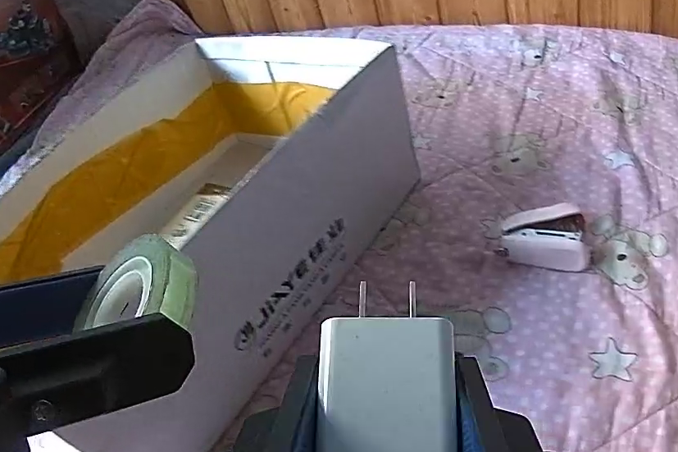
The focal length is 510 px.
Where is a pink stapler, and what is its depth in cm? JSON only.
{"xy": [547, 237], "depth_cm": 31.3}
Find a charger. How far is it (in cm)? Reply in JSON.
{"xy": [387, 396], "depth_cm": 10.3}
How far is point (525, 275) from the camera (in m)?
0.319
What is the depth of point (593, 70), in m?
0.462
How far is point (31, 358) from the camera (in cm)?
7.9
